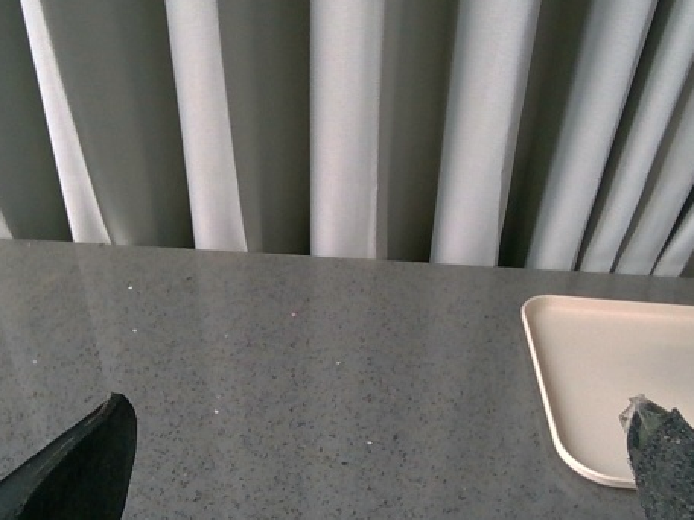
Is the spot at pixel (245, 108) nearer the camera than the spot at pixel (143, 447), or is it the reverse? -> Of the spot at pixel (245, 108) and the spot at pixel (143, 447), the shallower in depth is the spot at pixel (143, 447).
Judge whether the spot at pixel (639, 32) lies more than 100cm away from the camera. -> No.
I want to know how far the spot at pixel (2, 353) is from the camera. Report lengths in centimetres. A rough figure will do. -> The image puts the spot at pixel (2, 353) at a depth of 49cm.
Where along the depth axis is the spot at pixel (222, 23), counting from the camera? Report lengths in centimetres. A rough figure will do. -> Relative to the camera, the spot at pixel (222, 23) sits at a depth of 53cm.
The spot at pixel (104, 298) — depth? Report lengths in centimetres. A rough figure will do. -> From the lens, the spot at pixel (104, 298) is about 57cm away.
